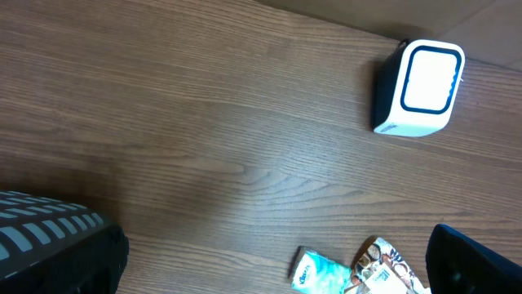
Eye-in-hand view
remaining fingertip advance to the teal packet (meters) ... 0.18
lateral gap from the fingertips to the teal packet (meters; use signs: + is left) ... -0.08
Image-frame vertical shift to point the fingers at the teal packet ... down
